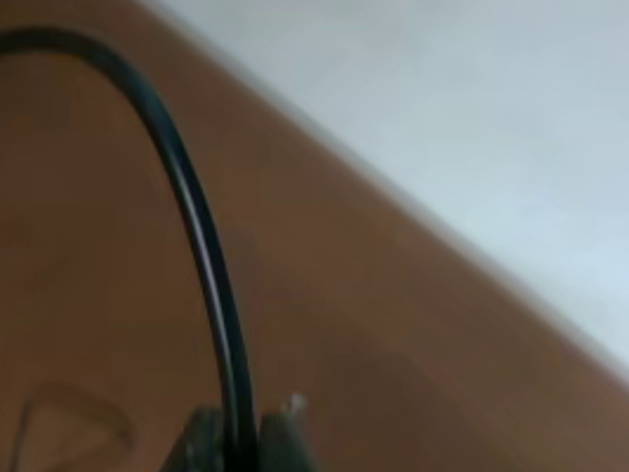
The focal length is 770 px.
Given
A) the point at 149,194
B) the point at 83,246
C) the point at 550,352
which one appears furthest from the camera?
the point at 550,352

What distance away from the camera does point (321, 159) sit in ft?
2.258

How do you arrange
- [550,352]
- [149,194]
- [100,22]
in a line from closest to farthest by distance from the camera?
[149,194] < [100,22] < [550,352]

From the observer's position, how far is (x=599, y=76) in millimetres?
551

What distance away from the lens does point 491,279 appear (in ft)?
2.289

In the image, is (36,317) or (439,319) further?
(439,319)

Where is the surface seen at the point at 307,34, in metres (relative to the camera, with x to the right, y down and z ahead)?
(-0.007, -0.167, 0.625)

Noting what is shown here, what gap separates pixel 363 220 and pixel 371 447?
8.08 inches

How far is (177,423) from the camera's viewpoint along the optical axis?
19.70 inches

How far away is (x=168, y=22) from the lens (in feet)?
2.196

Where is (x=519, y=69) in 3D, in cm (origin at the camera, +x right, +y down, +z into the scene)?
(15.1, -12.4, 57.3)

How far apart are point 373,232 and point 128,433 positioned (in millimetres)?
295

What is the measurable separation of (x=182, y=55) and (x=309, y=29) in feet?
0.418

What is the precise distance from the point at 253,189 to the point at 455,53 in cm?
19.7

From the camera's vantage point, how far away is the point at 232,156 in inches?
25.55

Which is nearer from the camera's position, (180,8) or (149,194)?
(149,194)

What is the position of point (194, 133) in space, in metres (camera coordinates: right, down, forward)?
(-0.103, -0.087, 0.642)

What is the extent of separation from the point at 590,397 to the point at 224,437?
2.254ft

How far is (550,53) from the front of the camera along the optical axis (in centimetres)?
55.4

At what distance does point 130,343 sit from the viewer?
51.3cm

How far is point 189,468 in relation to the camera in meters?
0.076

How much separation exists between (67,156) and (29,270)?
0.103 meters

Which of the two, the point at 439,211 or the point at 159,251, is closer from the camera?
the point at 159,251
